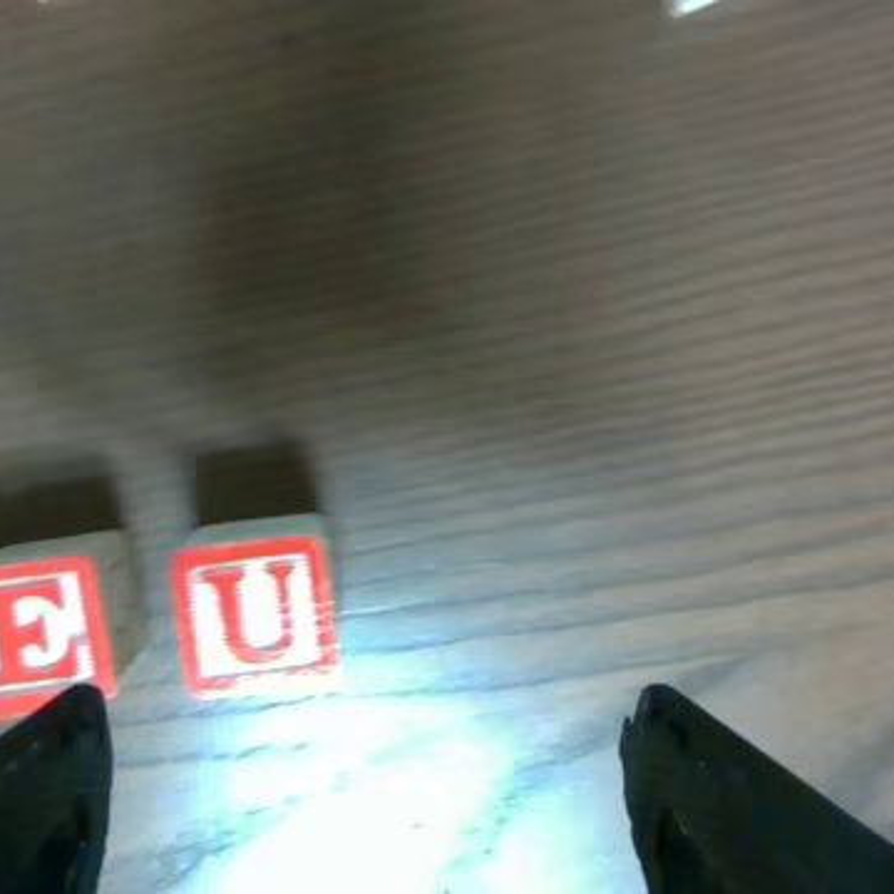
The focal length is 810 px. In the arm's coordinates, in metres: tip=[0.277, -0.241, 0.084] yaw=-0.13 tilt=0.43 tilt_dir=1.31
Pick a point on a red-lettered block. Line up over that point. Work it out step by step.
Red-lettered block: at (252, 567)
Where the gripper would land: (337, 610)
Error right in the image: about -0.017 m
Error up in the image: about 0.009 m
Image right, in the arm's axes = (cos(yaw), sin(yaw)) = (cos(-0.13), sin(-0.13)) = (0.992, -0.130)
Image up, in the arm's axes = (-sin(yaw), cos(yaw)) = (0.130, 0.992)
Move = error right * image right + error up * image up = -0.017 * (0.992, -0.130) + 0.009 * (0.130, 0.992) = (-0.016, 0.011) m
New position = tip + move = (0.277, -0.241) + (-0.016, 0.011) = (0.261, -0.230) m
Length of the move = sqrt((-0.016)^2 + 0.011^2) = 0.019 m
Lined up already (within 0.02 m)? 0.019 < 0.02, so yes
